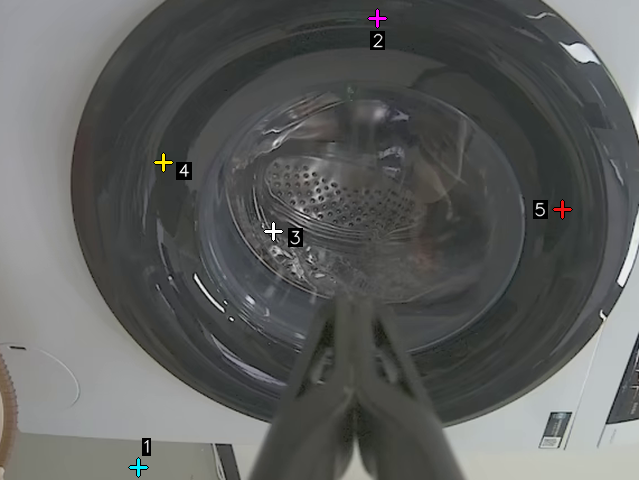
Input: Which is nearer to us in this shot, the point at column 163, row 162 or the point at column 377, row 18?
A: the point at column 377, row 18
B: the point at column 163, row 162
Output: A
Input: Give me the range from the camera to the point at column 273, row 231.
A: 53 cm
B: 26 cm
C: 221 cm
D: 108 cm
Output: A
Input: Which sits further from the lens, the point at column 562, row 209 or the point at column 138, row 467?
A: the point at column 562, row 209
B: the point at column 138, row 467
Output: B
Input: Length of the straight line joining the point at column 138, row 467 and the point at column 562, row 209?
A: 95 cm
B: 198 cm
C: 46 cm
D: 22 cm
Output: A
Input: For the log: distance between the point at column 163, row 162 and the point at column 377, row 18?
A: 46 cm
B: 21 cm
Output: B
